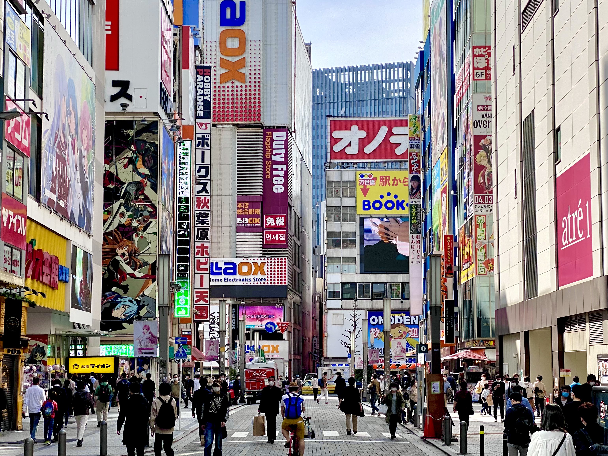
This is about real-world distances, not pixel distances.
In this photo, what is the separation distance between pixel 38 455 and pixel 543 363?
33.8m

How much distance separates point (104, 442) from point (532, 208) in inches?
1224

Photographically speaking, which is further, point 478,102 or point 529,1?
point 478,102

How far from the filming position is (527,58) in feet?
165

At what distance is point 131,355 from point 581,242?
1417 inches

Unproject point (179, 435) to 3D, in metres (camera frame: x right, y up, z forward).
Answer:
(-3.76, -6.26, 30.29)

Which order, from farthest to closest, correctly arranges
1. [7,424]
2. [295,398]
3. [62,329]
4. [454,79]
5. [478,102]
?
[454,79]
[478,102]
[62,329]
[7,424]
[295,398]

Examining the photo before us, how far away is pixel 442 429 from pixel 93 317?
73.2 feet

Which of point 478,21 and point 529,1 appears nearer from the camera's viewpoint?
point 529,1

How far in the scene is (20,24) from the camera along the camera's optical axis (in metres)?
31.0

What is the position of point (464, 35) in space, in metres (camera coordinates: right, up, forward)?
(10.87, 13.07, 67.83)

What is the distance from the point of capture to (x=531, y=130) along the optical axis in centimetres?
4901

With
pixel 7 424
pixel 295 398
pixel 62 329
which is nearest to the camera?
pixel 295 398

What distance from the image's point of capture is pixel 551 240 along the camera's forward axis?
4463cm

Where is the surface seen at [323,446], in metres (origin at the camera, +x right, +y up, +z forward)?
(0.49, -5.60, 25.72)

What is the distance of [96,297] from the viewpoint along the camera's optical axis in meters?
45.9

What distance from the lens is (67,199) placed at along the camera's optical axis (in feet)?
127

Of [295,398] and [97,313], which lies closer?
[295,398]

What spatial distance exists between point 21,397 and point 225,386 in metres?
12.3

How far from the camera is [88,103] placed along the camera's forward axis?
42.6 m

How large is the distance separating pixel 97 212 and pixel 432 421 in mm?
23758

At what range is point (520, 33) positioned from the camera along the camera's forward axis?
51992 mm

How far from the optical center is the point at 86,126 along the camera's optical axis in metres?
42.0
